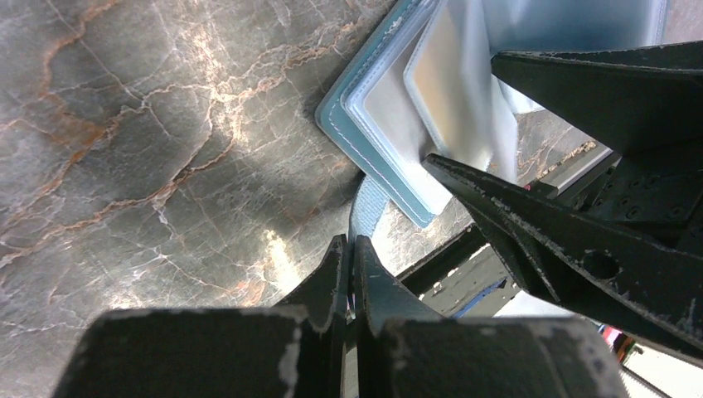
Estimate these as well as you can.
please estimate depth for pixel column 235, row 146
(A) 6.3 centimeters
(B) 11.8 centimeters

B

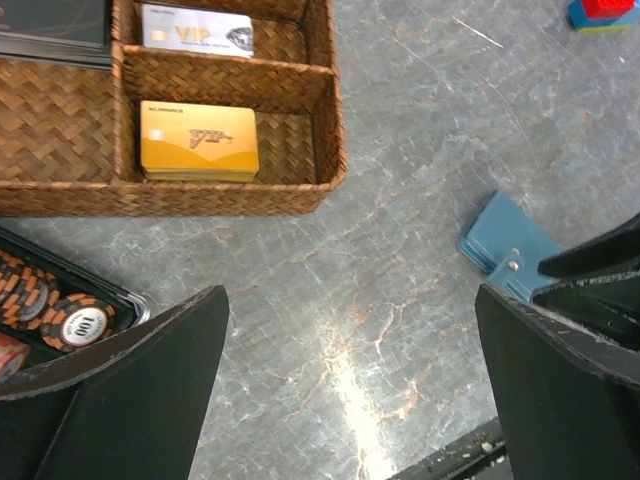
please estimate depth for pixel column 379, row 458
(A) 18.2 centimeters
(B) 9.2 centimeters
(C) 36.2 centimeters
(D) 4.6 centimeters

C

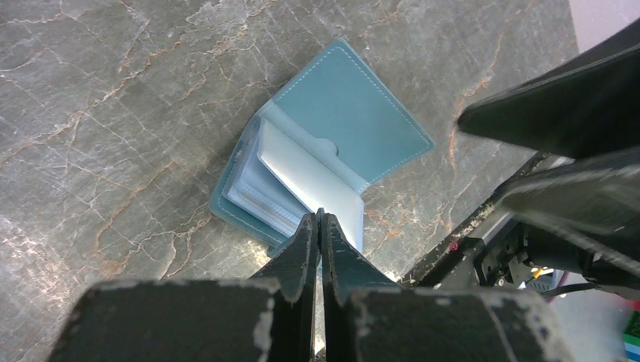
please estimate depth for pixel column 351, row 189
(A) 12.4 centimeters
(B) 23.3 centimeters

B

